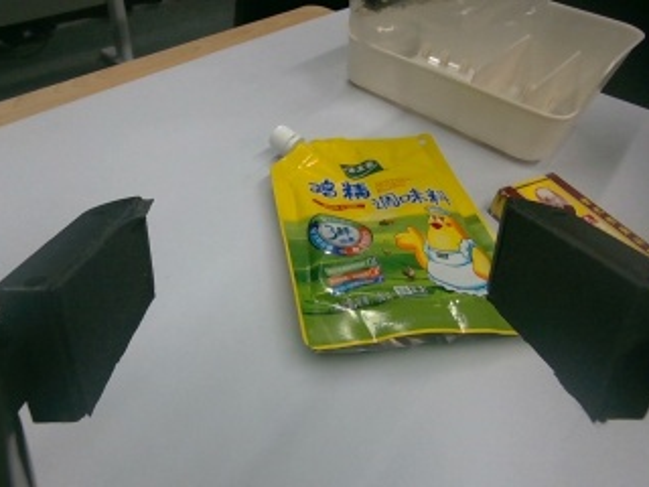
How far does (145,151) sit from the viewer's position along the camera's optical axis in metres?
0.34

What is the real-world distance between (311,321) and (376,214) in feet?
0.33

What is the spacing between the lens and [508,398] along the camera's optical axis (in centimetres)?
23.8

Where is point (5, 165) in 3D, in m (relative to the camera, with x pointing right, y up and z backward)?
(-0.236, 0.058, -0.306)

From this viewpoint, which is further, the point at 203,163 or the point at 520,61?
the point at 520,61

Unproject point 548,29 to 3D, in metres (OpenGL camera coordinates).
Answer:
(0.219, 0.210, -0.445)

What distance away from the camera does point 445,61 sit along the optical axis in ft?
1.68

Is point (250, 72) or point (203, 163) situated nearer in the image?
point (203, 163)

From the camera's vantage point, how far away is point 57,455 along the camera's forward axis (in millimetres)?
182

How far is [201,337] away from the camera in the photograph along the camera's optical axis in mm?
234

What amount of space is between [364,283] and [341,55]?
358 mm

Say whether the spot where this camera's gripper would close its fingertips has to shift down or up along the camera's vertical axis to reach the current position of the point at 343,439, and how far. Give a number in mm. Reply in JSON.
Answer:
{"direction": "down", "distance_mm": 86}

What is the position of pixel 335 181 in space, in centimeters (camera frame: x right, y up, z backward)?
(0.8, 4.6, -33.1)

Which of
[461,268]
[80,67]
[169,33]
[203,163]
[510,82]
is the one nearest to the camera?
[461,268]

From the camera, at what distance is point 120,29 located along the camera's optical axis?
5.391ft

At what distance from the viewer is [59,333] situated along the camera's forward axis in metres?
0.06

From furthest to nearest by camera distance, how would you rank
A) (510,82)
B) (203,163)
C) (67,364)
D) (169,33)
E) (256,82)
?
1. (169,33)
2. (510,82)
3. (256,82)
4. (203,163)
5. (67,364)

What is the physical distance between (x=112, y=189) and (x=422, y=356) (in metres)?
0.24

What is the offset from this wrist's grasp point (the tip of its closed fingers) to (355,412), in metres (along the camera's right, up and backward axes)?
(0.013, -0.077, -0.106)

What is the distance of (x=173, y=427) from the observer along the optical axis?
0.653ft

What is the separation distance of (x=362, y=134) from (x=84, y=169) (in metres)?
0.23

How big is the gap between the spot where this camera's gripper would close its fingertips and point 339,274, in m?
0.14

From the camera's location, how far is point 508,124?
0.38 meters

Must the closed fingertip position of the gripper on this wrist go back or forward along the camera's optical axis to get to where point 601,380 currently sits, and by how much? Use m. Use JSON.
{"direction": "back", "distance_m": 0.035}

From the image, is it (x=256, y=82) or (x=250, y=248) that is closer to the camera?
(x=250, y=248)

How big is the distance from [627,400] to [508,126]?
0.34 m

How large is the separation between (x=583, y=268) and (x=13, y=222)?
31.2cm
